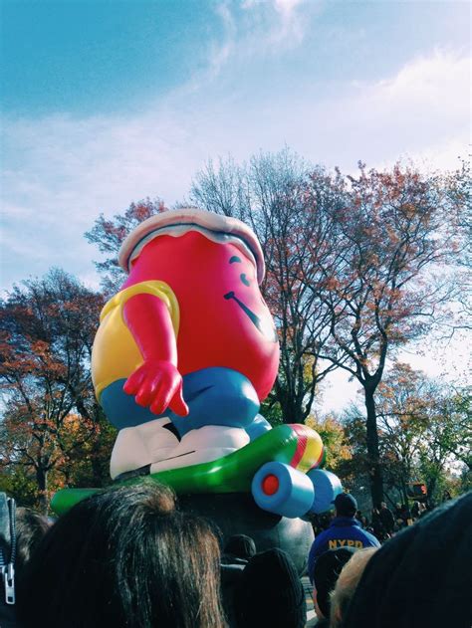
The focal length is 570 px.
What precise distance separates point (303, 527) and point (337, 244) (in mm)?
9465

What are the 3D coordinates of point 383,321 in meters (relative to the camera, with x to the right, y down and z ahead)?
(3.92, 0.21, 15.09)

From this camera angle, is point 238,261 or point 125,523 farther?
point 238,261

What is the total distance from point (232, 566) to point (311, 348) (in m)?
13.5

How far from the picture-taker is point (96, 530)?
126 centimetres

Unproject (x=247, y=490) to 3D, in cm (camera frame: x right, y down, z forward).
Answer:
(11, 171, 552)

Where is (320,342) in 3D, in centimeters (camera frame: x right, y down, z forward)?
(220, 75, 1484)

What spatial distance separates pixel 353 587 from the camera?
110 cm

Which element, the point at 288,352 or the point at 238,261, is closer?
the point at 238,261

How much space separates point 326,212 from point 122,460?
972 cm

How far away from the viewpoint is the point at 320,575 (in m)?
2.50

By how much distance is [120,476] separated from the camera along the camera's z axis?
592cm

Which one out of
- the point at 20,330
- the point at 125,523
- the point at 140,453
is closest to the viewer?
the point at 125,523

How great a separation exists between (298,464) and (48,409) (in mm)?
13732

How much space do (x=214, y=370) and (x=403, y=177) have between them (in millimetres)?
10296

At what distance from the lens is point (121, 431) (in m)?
6.07

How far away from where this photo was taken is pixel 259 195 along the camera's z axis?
14.2m

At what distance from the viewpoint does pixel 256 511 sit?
5449 mm

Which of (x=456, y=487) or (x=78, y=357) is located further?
(x=456, y=487)

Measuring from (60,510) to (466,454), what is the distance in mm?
19904

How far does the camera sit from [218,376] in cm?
577

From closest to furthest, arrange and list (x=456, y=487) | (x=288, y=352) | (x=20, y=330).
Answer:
(x=288, y=352) → (x=20, y=330) → (x=456, y=487)

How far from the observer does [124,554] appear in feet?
4.00
